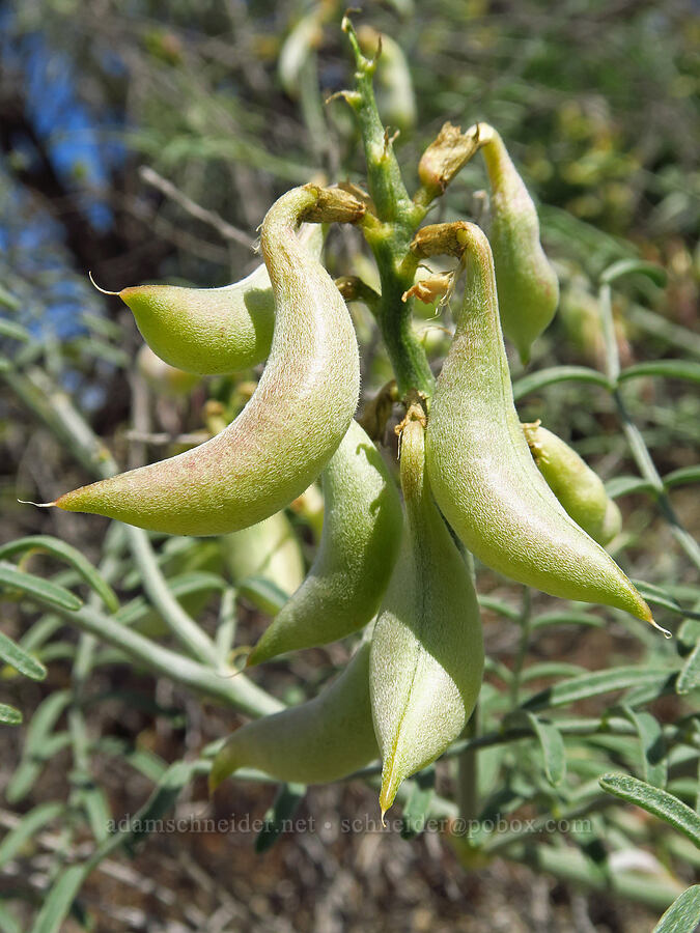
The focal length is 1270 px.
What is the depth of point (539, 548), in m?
0.097
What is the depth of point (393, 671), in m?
0.101
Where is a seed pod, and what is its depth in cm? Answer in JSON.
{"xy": [422, 634], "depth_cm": 10.2}
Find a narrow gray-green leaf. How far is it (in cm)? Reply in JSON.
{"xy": [595, 685], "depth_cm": 12.9}
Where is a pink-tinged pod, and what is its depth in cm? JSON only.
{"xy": [504, 462], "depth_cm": 10.0}
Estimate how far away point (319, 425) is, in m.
0.098
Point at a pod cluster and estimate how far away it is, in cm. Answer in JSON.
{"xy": [365, 506], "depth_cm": 11.0}
